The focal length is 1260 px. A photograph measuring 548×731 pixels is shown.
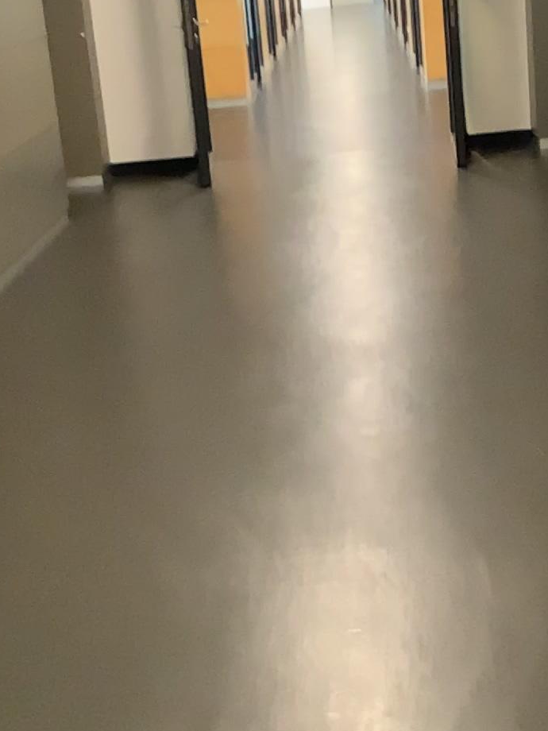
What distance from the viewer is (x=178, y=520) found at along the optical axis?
3.44 m

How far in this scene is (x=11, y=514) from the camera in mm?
3578

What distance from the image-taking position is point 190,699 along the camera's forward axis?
2.64 metres

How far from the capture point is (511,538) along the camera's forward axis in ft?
10.4

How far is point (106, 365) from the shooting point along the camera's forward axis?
4761mm

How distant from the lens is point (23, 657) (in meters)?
2.85

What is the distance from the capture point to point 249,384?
14.4ft

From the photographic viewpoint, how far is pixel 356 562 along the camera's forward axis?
3.12 metres

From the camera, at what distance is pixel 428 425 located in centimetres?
390
